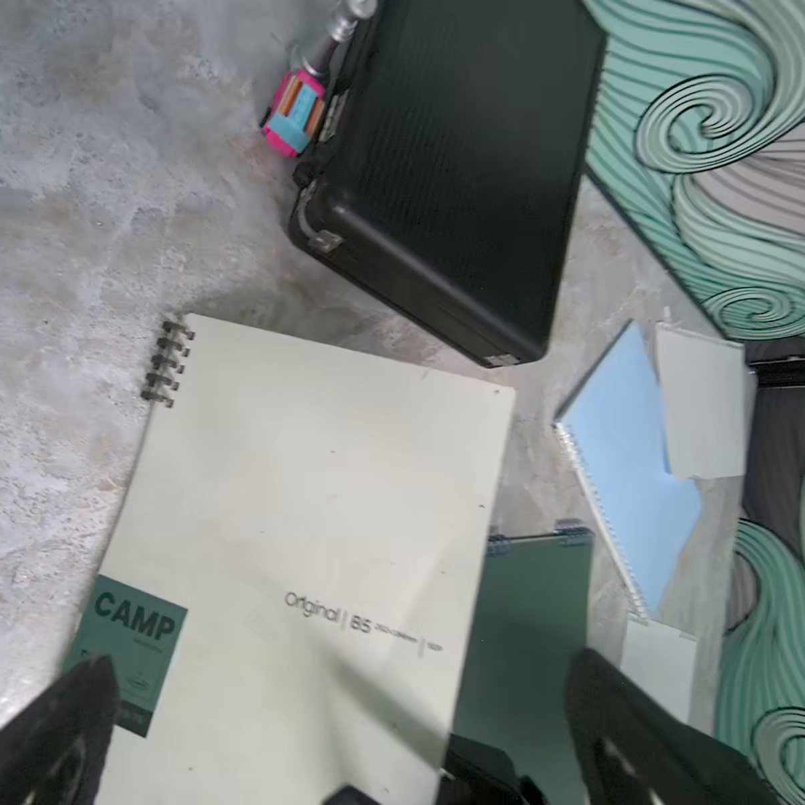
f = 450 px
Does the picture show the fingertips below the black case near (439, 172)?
Yes

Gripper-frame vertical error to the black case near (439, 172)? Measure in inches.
3.3 inches up

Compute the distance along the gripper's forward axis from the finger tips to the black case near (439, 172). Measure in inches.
10.4 inches

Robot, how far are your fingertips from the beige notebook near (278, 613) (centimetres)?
12.7 centimetres

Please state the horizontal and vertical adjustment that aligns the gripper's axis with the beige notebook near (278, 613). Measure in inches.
1.1 inches left, then 3.5 inches down

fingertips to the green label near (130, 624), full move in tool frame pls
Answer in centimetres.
10.5 centimetres left, then 10.4 centimetres down, then 9.4 centimetres forward

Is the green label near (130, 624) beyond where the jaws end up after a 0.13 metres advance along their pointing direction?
No

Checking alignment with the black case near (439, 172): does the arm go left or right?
Right

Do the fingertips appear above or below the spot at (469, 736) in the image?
Above

